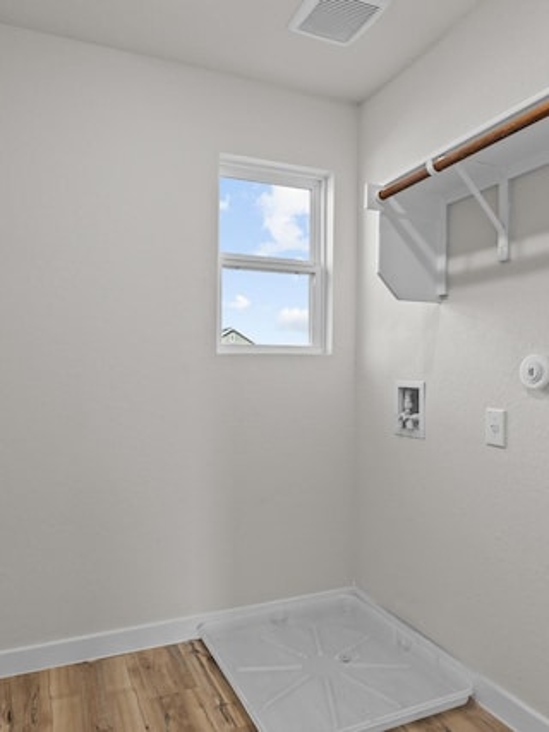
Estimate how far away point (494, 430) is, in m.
1.73
